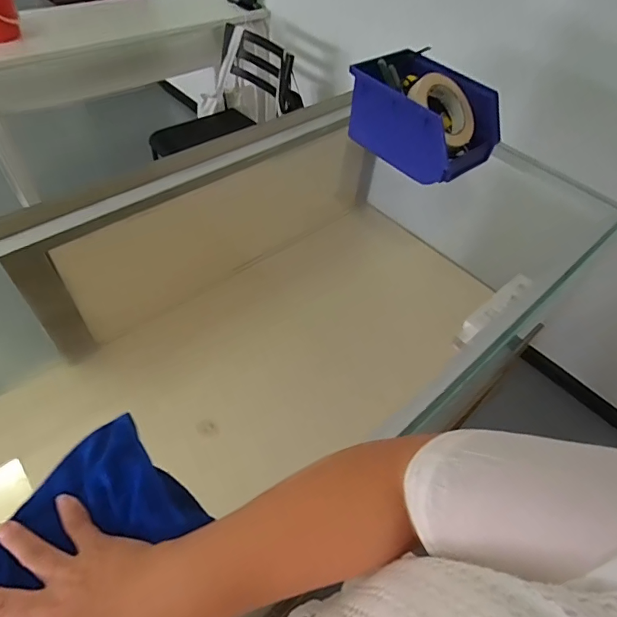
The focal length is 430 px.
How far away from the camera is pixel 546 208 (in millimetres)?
760

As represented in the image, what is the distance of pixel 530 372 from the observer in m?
1.509

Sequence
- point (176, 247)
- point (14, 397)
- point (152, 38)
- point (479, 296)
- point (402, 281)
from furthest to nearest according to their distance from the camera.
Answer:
point (152, 38) > point (402, 281) > point (479, 296) > point (176, 247) > point (14, 397)

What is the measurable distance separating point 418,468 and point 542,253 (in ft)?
2.237

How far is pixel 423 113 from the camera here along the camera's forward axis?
1.960 feet

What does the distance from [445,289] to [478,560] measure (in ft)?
2.755

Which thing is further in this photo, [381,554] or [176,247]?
[176,247]

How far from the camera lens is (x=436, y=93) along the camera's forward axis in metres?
0.664

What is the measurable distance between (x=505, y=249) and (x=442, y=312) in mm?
225

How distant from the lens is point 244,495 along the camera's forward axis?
89.2 centimetres

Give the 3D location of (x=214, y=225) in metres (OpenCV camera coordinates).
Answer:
(-0.186, -0.162, 0.853)

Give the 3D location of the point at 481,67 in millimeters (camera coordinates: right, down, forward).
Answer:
(606, -847, 1524)

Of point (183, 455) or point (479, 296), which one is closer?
point (183, 455)

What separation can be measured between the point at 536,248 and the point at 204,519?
2.457ft

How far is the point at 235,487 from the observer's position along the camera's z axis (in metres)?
0.891

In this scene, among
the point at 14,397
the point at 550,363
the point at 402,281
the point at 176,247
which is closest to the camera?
the point at 14,397

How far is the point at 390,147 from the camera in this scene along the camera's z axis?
681 millimetres

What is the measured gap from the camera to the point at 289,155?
2.688 feet

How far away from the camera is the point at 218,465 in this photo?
0.878m

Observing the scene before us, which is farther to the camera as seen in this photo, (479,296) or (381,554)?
(479,296)

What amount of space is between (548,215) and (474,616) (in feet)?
2.393

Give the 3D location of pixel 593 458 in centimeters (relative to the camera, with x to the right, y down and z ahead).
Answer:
(16.1, 8.4, 24.5)

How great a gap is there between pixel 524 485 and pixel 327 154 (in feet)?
2.285
